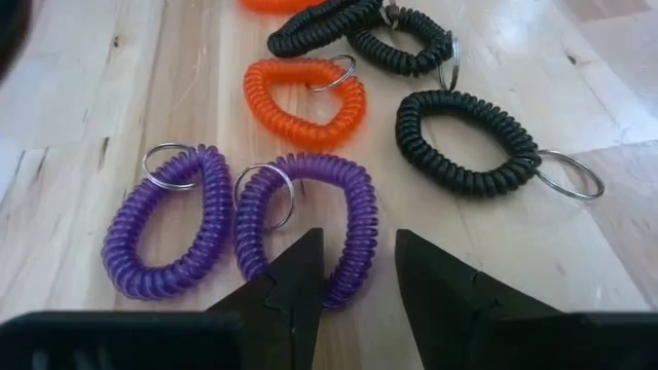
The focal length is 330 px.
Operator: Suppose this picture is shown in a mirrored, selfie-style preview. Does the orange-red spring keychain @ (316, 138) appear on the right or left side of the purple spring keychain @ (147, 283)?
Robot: Left.
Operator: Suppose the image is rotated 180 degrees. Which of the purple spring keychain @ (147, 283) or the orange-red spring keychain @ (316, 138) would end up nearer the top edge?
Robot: The purple spring keychain.
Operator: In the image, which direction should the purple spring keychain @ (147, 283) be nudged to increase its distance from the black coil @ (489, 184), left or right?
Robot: Left.
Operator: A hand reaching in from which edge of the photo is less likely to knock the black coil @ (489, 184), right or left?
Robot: Left.
